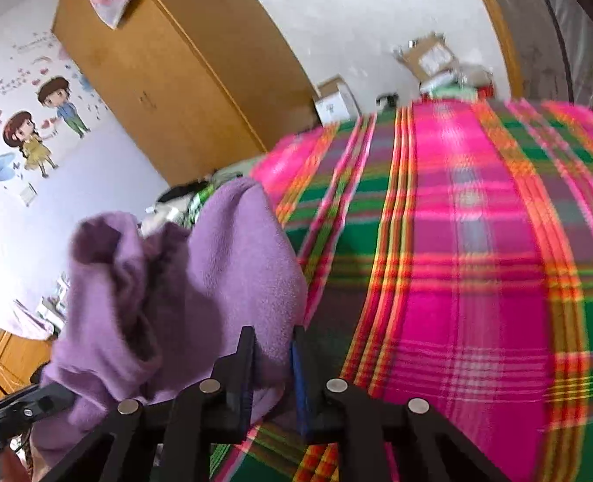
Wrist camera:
Of the spot at (90, 84) and the spot at (286, 331), the more remote from the camera is the spot at (90, 84).
Between the spot at (408, 292) and the spot at (92, 66), the nearer to the camera turns out to be the spot at (408, 292).
In the real scene, the spot at (203, 416) and the spot at (286, 331) are separated by 0.060 m, point to point.
The estimated depth of the spot at (175, 194) from the camera is 0.900 m.
